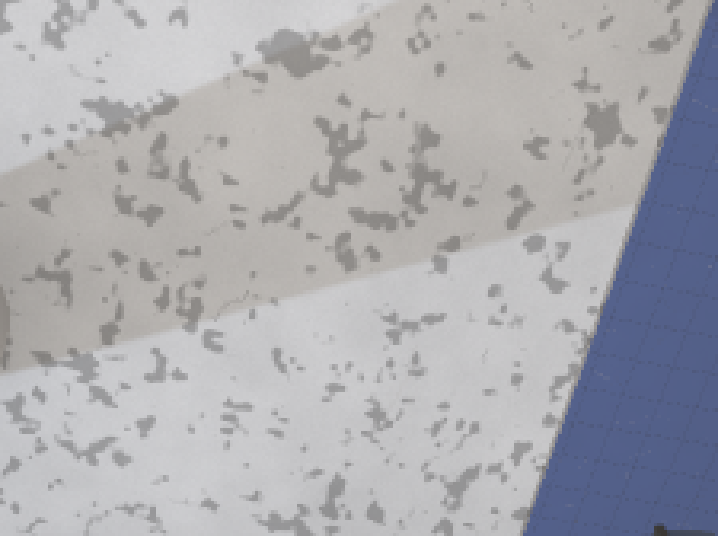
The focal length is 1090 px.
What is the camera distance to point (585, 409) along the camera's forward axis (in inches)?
53.32

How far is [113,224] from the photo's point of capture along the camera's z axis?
273mm

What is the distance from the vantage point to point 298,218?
0.906 feet

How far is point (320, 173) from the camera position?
27.2cm

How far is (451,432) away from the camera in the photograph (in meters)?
0.302

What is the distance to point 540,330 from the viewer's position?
0.960 ft

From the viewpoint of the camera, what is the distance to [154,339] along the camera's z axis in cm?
28.5

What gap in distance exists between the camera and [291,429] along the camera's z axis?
11.73 inches
